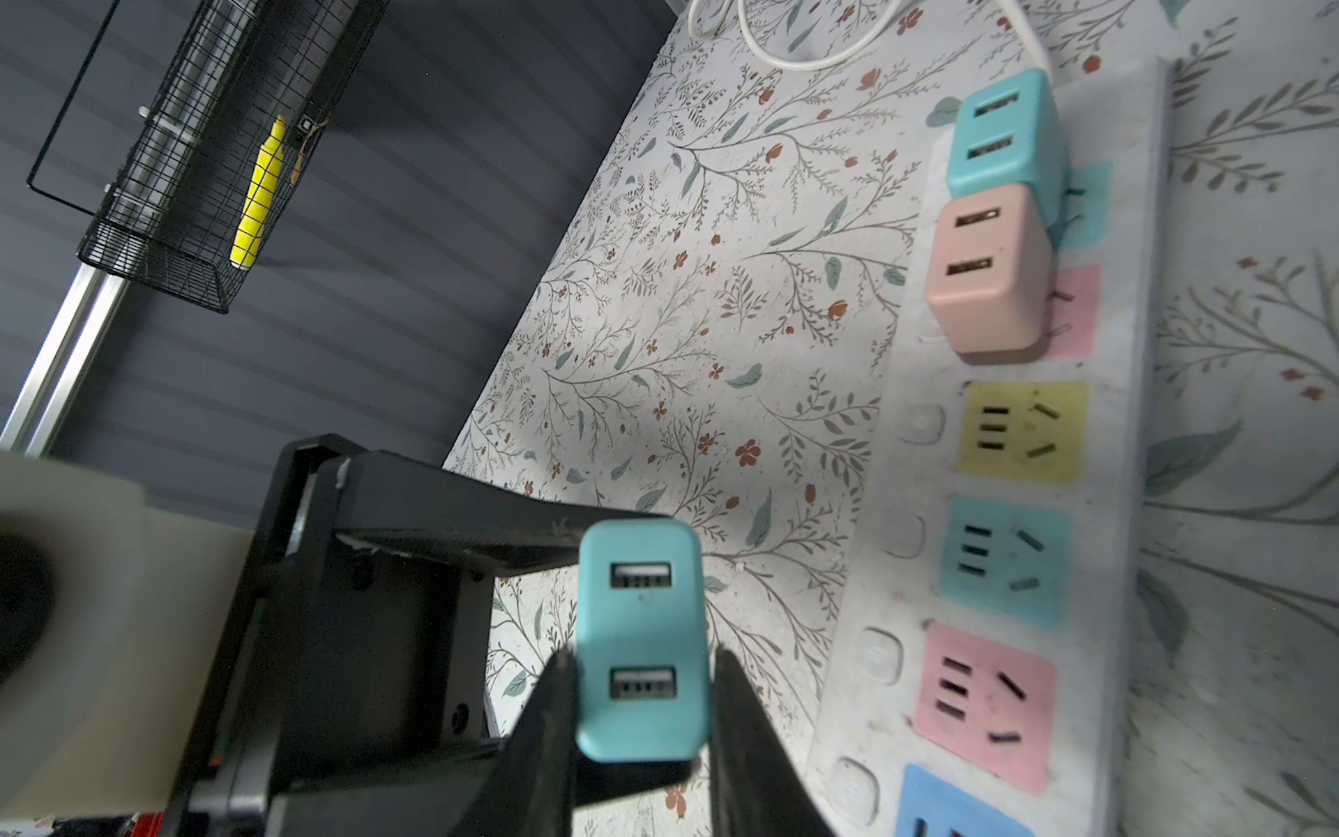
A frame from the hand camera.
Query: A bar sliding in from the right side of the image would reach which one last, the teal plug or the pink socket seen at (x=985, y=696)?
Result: The teal plug
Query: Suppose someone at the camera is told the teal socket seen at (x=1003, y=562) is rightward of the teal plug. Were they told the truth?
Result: Yes
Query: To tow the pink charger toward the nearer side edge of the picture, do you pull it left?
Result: No
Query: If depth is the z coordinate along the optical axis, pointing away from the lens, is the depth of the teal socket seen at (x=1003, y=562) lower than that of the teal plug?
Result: No
